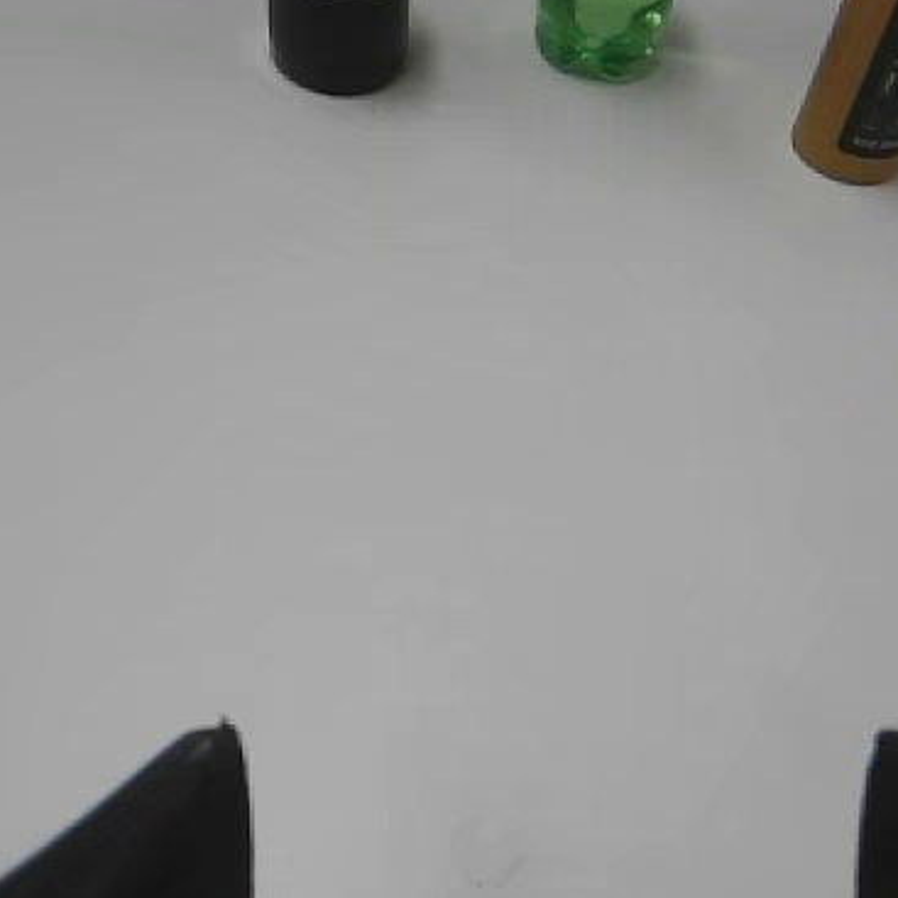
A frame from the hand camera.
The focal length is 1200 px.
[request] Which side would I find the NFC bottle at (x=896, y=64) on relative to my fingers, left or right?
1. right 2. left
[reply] 1.
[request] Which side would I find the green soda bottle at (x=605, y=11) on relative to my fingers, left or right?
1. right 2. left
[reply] 1.
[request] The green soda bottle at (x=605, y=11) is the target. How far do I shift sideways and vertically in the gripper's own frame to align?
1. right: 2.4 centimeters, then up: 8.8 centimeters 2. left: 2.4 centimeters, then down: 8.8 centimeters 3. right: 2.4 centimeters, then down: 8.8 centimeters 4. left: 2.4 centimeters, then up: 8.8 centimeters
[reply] 1.
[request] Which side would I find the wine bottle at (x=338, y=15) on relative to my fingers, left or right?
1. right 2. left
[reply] 2.
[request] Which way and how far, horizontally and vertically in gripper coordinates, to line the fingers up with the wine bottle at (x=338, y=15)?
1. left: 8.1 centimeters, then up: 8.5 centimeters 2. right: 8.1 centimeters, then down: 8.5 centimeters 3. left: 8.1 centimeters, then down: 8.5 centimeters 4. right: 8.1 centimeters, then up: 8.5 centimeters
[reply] 1.
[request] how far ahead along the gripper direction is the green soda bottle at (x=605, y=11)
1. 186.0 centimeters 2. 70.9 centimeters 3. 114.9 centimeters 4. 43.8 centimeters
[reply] 4.
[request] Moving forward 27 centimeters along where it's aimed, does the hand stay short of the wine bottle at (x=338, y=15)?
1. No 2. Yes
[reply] 2.
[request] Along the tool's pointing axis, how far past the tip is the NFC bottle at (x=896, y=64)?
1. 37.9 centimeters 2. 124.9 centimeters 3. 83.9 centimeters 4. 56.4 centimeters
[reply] 1.
